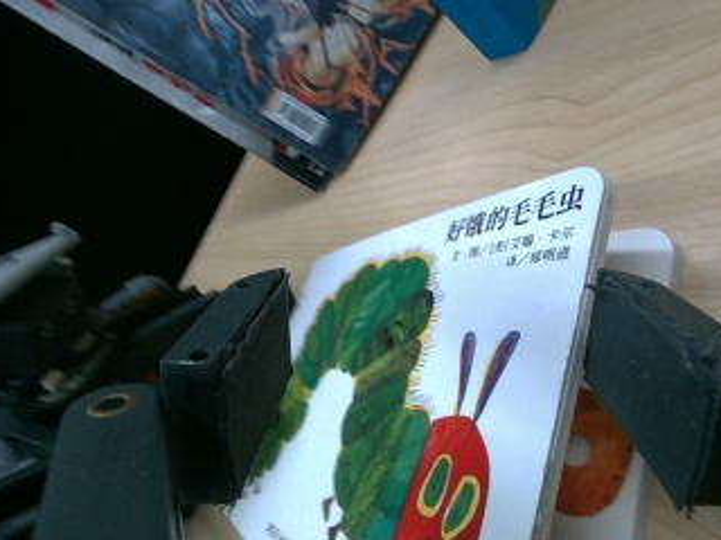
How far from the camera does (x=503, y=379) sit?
0.321 ft

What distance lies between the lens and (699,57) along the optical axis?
5.91 inches

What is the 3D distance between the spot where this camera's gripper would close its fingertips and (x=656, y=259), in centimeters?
6.8

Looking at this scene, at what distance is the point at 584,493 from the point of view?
116 mm

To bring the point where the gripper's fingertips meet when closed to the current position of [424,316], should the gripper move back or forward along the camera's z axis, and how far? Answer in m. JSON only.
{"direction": "forward", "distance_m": 0.034}

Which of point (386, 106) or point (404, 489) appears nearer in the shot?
point (404, 489)

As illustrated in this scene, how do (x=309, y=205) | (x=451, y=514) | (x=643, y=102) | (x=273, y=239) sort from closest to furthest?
(x=451, y=514), (x=643, y=102), (x=309, y=205), (x=273, y=239)

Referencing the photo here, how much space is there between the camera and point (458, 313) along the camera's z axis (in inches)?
4.98

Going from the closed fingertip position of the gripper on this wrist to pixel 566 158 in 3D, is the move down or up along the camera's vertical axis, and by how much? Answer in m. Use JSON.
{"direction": "up", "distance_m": 0.048}

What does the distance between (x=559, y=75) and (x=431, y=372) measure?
148 mm

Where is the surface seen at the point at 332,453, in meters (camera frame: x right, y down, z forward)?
(-0.009, 0.062, 0.166)

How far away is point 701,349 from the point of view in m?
0.060

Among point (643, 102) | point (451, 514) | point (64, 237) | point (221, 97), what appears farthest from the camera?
point (221, 97)

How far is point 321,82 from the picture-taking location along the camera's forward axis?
32.4 cm

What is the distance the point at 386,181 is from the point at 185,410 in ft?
0.748

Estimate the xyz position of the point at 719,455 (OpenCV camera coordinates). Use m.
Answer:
(0.046, 0.024, 0.059)

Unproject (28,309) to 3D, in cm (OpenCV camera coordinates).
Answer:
(-15.1, 1.8, 23.3)

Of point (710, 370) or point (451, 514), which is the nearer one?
point (710, 370)

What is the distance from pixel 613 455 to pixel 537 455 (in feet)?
0.131

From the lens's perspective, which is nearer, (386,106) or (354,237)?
(354,237)

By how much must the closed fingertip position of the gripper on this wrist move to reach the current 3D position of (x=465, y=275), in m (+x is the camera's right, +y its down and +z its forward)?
(0.012, -0.005, 0.023)

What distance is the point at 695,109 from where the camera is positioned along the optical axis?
143 mm

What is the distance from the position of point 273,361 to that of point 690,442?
63 millimetres

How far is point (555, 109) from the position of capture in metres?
0.194

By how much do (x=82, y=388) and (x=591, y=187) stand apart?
9.35 inches

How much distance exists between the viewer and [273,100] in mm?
327

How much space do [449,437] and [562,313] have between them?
0.117 ft
